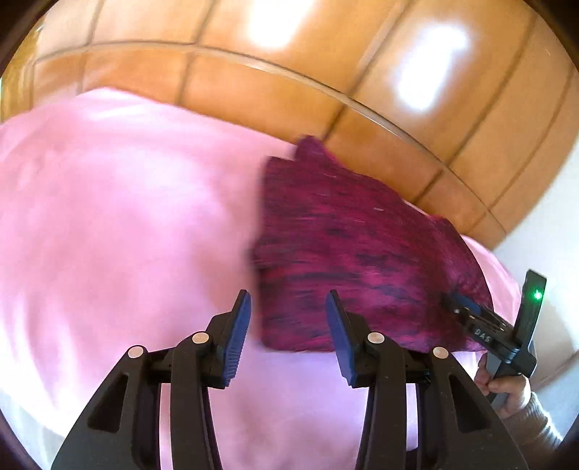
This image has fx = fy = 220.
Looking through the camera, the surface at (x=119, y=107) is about twenty-eight centimetres away.
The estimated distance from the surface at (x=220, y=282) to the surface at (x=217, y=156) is twenty centimetres.
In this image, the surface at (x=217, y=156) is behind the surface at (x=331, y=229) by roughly ten centimetres.
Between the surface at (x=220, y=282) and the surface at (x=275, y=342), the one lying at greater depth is the surface at (x=220, y=282).
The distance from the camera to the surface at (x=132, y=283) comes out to fourteen centimetres.
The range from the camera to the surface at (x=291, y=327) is fifteen centimetres.
